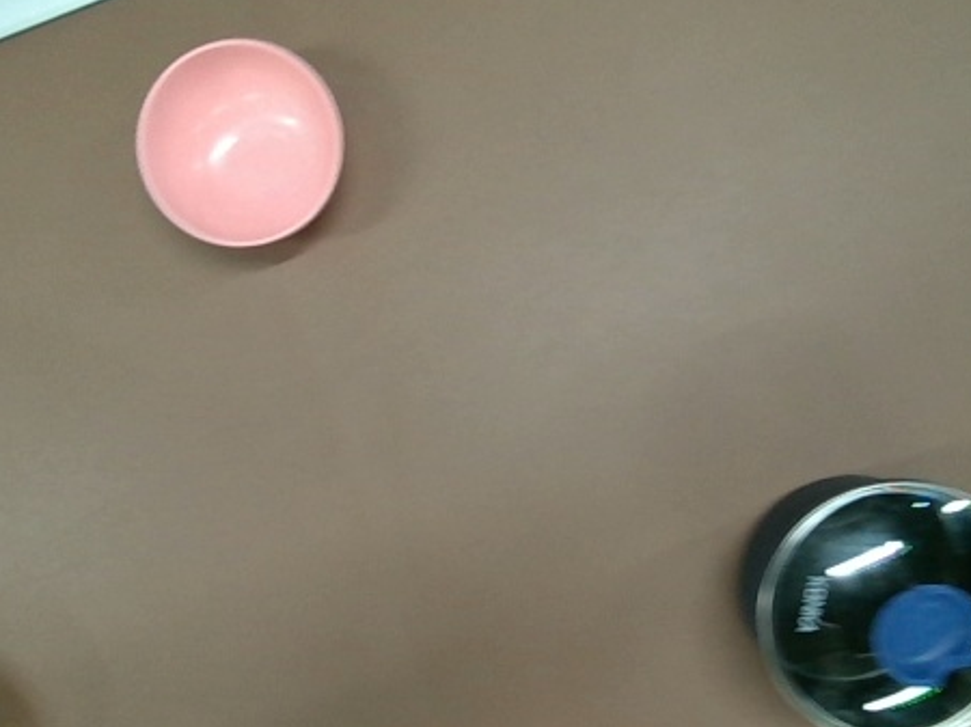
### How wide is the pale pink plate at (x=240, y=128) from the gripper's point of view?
roughly 0.140 m

